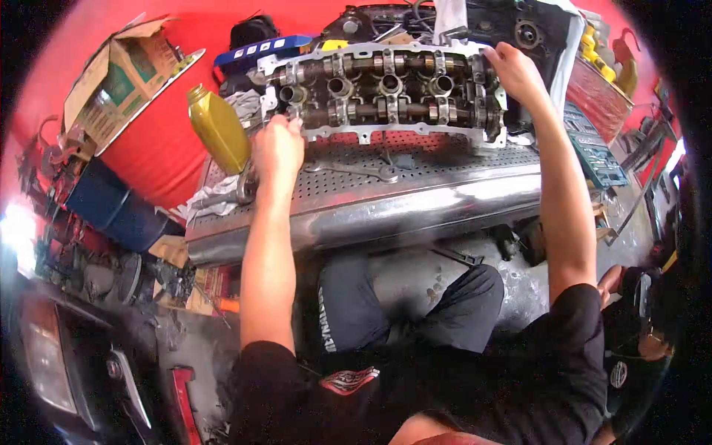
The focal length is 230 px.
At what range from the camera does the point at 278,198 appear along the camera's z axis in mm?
309

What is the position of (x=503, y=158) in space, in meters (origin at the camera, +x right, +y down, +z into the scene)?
(0.351, -0.159, 0.402)

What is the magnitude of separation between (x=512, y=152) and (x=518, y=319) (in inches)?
29.00

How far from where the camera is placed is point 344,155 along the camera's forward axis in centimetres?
46.6

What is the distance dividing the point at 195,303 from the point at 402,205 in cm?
92.4

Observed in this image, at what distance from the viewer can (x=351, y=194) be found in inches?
15.94

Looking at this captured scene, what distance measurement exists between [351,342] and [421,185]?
1.330 feet

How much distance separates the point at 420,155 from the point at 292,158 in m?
0.267

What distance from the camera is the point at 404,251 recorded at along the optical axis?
91.1 centimetres

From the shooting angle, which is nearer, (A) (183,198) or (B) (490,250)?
(A) (183,198)

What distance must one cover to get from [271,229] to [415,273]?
2.483 feet

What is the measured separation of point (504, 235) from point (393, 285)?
1.859ft

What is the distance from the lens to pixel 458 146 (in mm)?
446

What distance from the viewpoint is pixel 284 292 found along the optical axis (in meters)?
0.325

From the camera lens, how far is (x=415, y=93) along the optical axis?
34.5cm

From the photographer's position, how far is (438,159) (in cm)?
42.6

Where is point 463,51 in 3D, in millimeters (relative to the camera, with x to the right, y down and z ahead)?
(203, -308, 262)

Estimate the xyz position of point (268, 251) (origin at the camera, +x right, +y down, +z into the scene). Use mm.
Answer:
(-111, 31, 311)

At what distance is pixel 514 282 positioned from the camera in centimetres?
82.6
